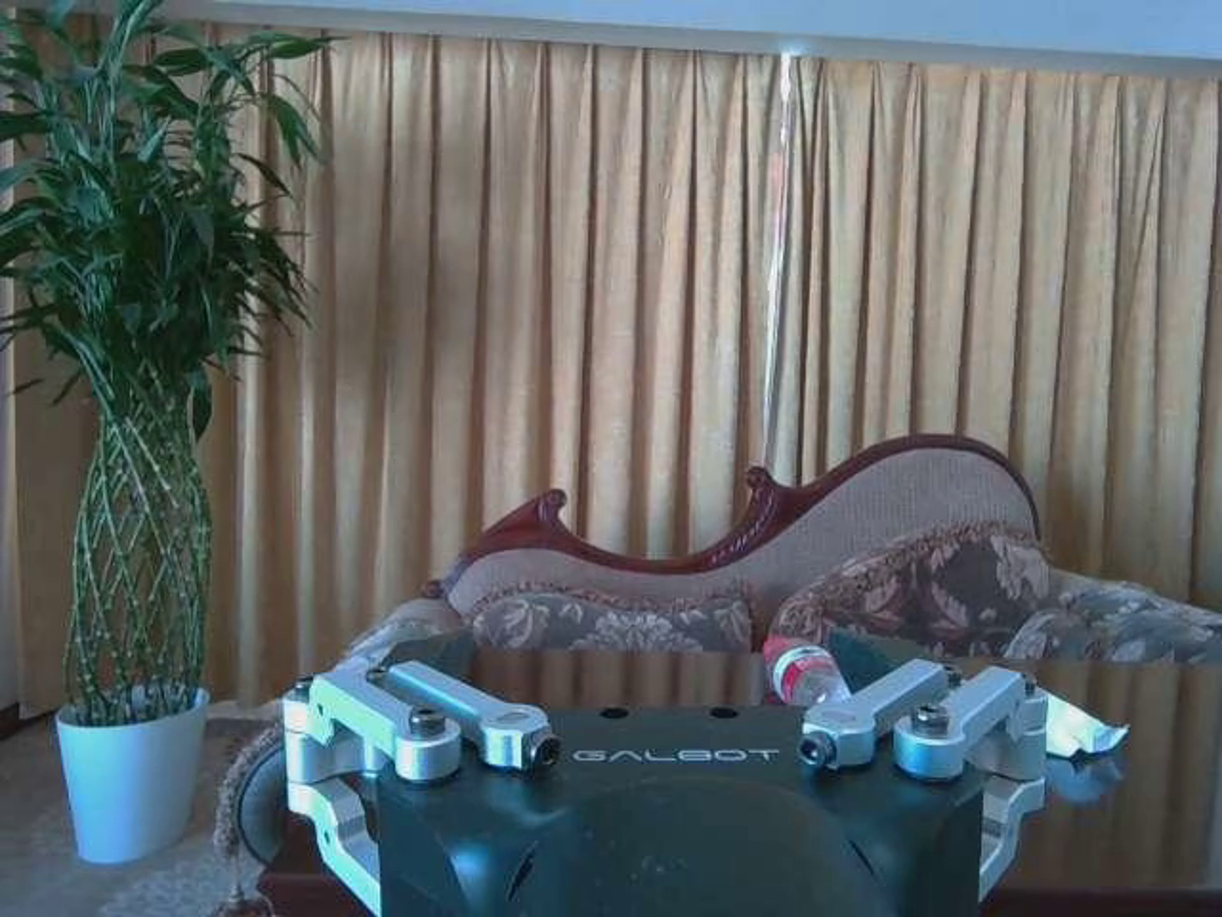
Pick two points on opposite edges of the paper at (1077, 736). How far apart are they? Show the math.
True span ≈ 4.0 cm
Endpoints: (1069, 757), (1088, 713)
Span in the image = √((1088 - 1069)² + (757 - 713)²) = 48 px
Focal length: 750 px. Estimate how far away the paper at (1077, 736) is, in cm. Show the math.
Distance from the camera = focal length × true span / span in the image = 750 × 4.0 / 48 = 62.5 cm
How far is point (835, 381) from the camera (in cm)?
265.1
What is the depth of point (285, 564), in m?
2.56
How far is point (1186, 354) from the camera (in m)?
2.68
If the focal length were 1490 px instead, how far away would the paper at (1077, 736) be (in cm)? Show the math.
Distance from the camera = focal length × true span / span in the image = 1490 × 4.0 / 48 = 124.2 cm
